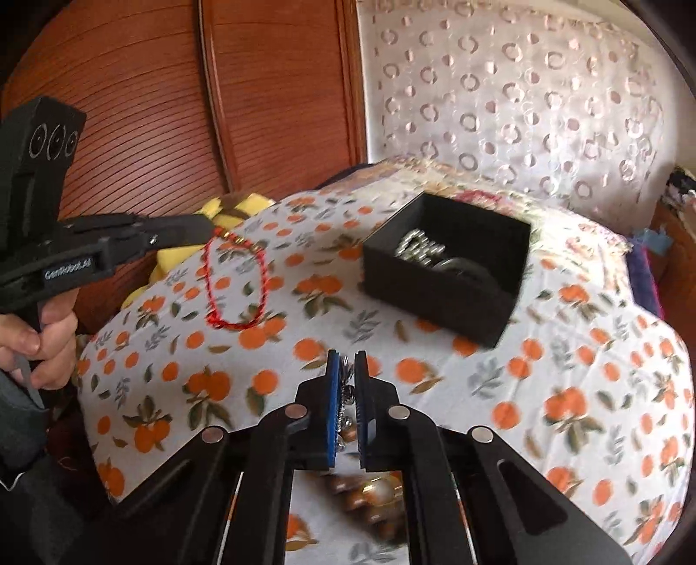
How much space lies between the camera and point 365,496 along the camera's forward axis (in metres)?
0.117

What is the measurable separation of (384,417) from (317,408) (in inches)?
0.86

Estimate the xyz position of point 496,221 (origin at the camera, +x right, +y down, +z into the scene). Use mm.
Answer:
(154, -73, 237)

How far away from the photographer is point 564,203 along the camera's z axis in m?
1.386

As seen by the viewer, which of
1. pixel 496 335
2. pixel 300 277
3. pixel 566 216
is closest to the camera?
pixel 496 335

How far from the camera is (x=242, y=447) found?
0.065 m

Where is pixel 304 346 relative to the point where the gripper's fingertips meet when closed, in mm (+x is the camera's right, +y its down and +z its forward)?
(-35, 6, 81)

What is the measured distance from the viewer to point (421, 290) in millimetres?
197

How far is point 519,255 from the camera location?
22.5cm

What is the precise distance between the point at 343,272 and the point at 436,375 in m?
0.142

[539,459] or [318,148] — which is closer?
[539,459]

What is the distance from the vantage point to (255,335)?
22.3cm

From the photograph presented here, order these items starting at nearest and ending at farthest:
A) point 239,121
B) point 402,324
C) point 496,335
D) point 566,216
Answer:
point 496,335 < point 402,324 < point 239,121 < point 566,216

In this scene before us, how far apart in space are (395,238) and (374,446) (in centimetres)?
21.0

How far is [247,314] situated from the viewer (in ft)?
0.796

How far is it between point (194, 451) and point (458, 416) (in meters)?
0.157

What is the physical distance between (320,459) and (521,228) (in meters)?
0.263

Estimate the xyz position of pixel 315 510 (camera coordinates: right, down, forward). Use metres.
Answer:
(-0.018, 0.128, 0.118)

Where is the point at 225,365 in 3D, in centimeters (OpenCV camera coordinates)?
(-10.0, 6.0, 20.2)

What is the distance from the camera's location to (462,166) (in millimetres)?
1768

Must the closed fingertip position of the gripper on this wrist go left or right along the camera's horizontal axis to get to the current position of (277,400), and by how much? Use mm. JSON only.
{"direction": "left", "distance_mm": 50}

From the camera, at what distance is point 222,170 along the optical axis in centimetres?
79.2

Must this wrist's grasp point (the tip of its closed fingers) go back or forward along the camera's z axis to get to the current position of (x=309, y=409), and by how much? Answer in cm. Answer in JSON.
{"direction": "back", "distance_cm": 5.1}

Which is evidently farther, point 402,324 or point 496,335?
point 402,324

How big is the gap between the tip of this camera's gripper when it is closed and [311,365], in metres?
0.075

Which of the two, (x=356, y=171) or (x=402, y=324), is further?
(x=356, y=171)

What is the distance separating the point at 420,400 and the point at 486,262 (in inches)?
6.86
